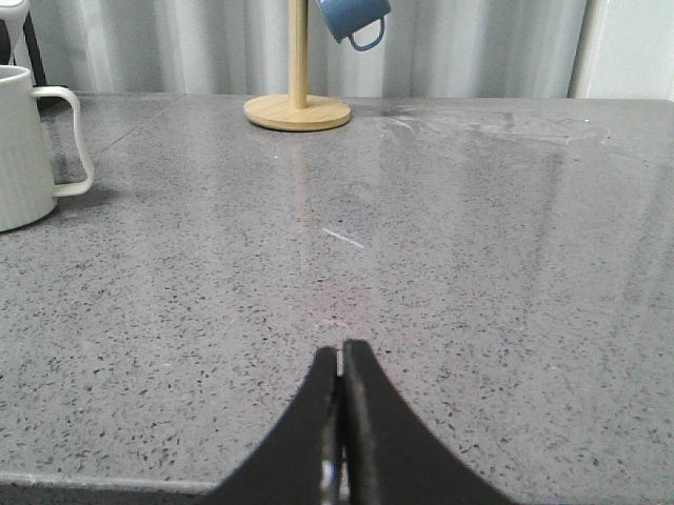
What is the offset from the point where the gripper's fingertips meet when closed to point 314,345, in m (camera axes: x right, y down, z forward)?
(-0.012, 0.019, 0.133)

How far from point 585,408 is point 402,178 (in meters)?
0.266

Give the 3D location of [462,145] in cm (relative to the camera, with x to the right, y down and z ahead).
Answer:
(13.3, -9.7, 53.4)

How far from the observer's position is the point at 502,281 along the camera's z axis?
0.991 ft

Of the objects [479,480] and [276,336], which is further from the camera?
[276,336]

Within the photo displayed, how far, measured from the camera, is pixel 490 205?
0.399 metres

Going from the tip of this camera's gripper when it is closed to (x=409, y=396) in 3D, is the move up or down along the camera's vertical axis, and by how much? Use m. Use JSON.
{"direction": "down", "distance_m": 0.034}

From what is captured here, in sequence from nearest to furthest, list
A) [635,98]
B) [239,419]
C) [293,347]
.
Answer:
[239,419], [293,347], [635,98]

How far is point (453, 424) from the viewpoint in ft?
0.682

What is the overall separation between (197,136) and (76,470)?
0.419m

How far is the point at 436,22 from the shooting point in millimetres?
735

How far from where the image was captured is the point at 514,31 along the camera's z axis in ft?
2.383

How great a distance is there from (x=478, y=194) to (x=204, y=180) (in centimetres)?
22.7

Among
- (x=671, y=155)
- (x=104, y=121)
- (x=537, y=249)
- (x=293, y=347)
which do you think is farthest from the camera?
(x=104, y=121)

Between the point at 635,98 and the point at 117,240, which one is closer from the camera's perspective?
the point at 117,240

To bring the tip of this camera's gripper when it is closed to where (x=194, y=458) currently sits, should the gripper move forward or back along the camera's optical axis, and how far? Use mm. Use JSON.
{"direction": "forward", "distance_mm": 76}

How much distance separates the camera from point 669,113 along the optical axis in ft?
2.174

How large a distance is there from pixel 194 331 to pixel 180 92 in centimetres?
61.3

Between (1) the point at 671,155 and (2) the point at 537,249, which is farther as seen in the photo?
(1) the point at 671,155

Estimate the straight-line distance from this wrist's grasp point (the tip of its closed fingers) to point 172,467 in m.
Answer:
0.107

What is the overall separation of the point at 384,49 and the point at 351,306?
1.894 ft

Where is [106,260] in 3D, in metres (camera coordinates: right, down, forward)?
(-0.138, 0.012, 0.318)

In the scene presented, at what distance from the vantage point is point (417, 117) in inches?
25.12

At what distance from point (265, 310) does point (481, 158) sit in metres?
0.311

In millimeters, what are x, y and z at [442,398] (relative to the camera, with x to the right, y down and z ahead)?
(46, 67, 220)

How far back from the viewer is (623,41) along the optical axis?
702 millimetres

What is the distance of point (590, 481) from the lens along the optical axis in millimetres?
186
